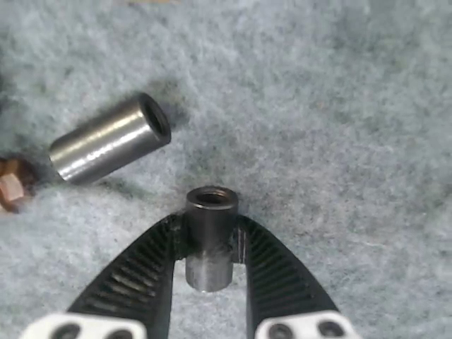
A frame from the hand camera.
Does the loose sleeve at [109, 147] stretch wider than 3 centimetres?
Nope.
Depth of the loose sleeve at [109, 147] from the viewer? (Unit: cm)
9.6
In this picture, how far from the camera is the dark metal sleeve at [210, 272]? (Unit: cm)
11.0
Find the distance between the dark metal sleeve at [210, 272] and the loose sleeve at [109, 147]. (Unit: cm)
5.3
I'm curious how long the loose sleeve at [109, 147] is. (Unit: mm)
38
